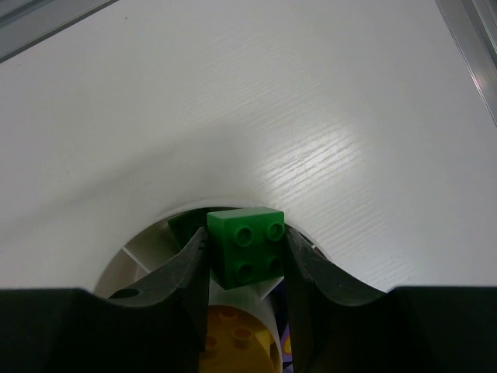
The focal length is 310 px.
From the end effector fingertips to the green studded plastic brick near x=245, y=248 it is 2.0 cm.
